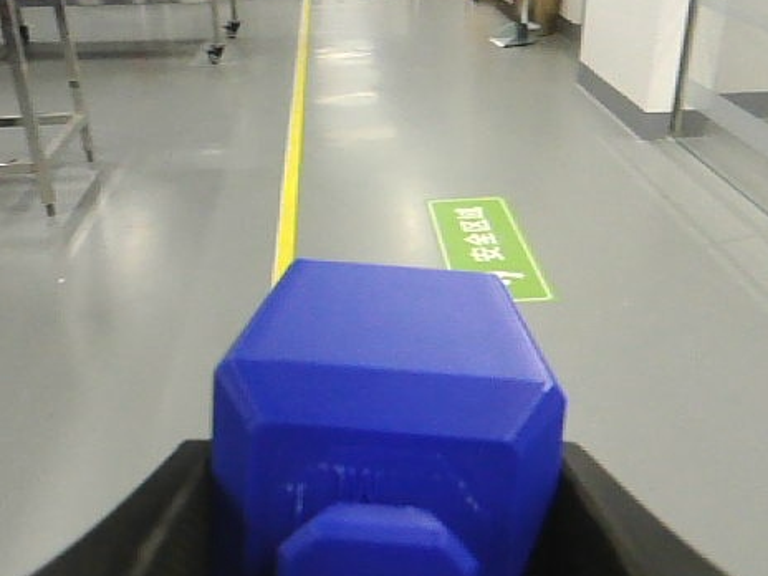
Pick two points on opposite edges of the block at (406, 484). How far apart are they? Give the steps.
Physical span ≈ 4.5 cm
Opposite edges: (211, 469), (554, 497)
Span in pixels = sqrt((554 - 211)^2 + (497 - 469)^2) = 344 px
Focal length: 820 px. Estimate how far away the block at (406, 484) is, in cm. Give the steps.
Depth = focal length * physical span / span in pixels = 820 * 4.5 / 344 = 10.7 cm
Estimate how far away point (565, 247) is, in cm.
251.9
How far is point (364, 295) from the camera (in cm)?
15.6
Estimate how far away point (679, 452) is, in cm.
166.9
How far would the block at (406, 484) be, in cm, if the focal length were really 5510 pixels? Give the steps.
Depth = focal length * physical span / span in pixels = 5510 * 4.5 / 344 = 72.1 cm
